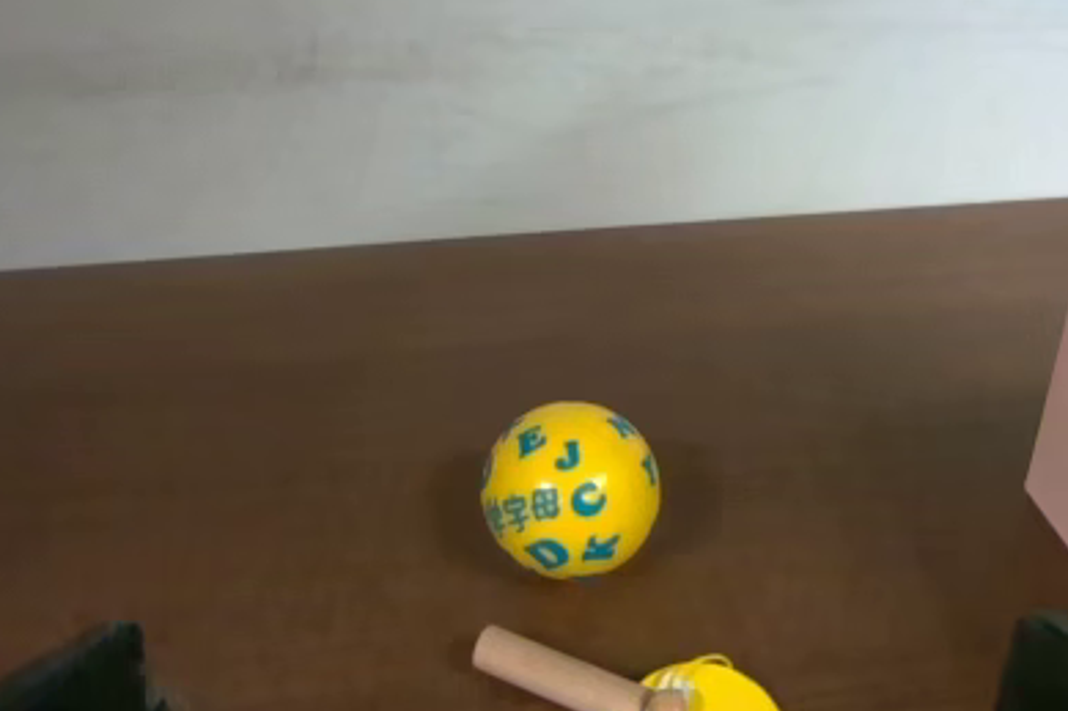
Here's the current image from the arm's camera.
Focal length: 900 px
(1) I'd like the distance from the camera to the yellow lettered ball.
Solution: 302 mm
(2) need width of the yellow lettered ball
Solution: 61 mm
